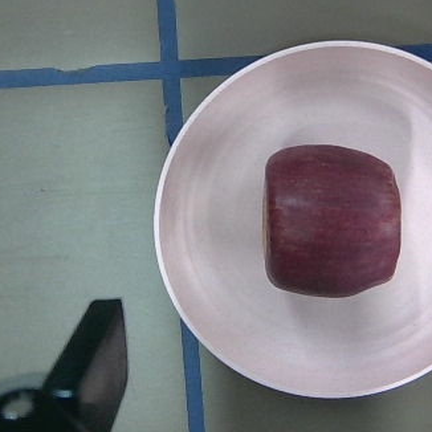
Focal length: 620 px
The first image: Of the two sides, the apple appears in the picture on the right.
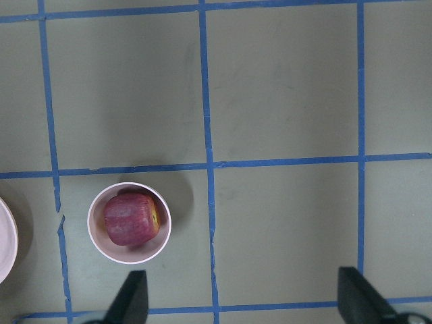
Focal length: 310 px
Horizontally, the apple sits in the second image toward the left.
